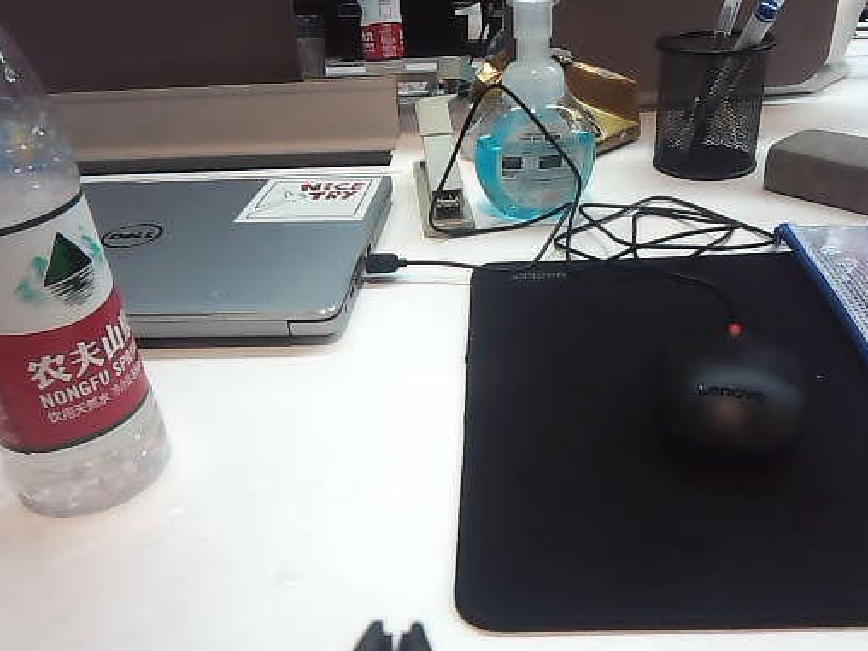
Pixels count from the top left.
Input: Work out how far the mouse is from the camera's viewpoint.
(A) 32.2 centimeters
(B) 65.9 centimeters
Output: A
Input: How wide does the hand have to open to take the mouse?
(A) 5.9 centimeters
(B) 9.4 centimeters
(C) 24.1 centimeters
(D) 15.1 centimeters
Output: A
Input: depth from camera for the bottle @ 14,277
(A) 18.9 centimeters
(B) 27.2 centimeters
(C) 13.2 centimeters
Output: B
